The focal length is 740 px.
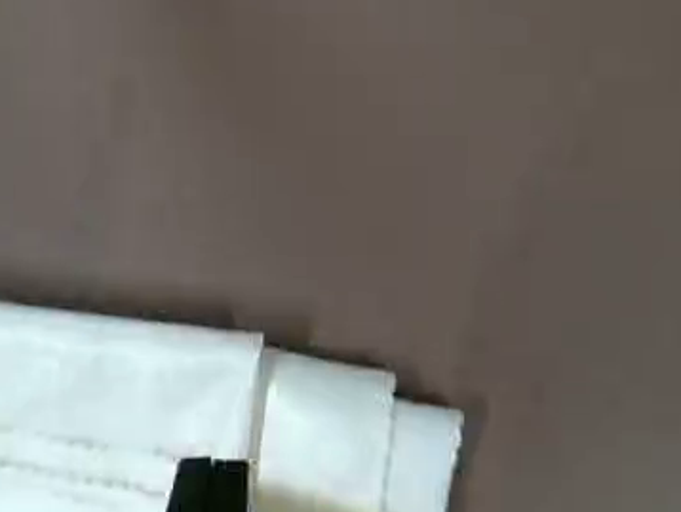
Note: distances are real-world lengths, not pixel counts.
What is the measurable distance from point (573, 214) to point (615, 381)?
0.06 m

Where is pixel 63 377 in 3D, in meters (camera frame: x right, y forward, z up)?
(-0.096, 0.247, -0.042)

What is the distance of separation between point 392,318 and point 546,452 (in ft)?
0.22

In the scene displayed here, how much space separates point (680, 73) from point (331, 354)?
0.15 m

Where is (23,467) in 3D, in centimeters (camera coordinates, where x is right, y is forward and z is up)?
(-11.1, 24.8, -7.4)

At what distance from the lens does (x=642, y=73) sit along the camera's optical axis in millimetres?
259

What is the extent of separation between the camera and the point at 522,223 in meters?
0.26

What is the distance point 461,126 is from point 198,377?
124mm

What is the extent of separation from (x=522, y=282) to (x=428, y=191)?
0.144 feet

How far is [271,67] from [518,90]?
8.6 cm

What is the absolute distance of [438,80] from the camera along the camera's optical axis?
0.26 meters

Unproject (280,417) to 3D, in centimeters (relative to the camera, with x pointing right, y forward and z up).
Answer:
(-2.0, 24.2, -5.3)

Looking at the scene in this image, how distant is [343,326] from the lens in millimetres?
256

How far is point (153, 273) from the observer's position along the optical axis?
25.8 cm

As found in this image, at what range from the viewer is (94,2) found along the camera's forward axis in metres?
0.26

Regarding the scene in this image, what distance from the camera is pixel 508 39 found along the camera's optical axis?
0.26 m

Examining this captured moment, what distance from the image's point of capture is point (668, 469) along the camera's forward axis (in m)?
0.25

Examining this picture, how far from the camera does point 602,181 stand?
0.26 metres
